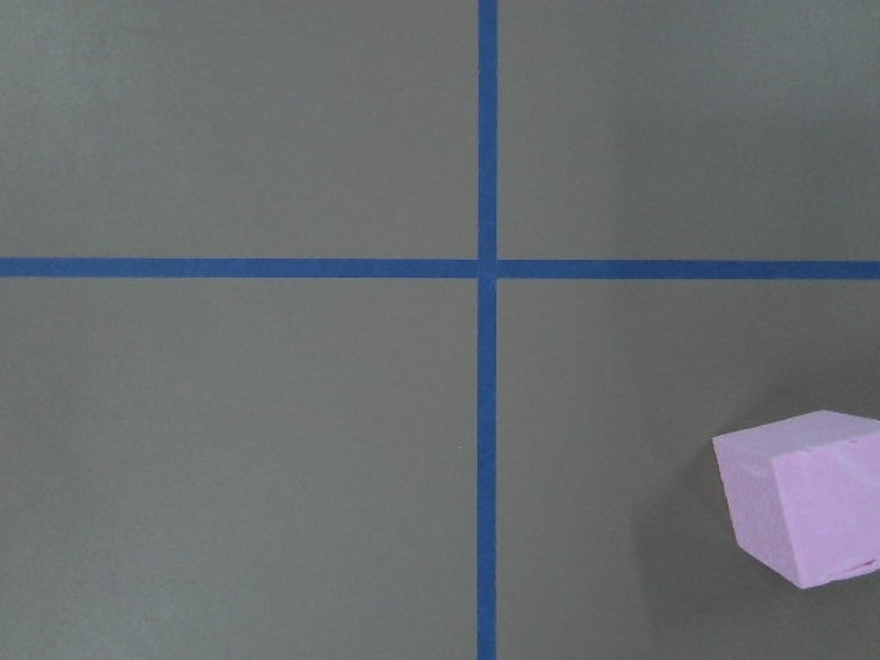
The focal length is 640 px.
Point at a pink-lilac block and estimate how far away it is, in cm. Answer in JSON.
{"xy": [805, 497], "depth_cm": 27.5}
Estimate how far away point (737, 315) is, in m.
0.342
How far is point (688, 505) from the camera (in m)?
0.343
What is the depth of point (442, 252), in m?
0.338
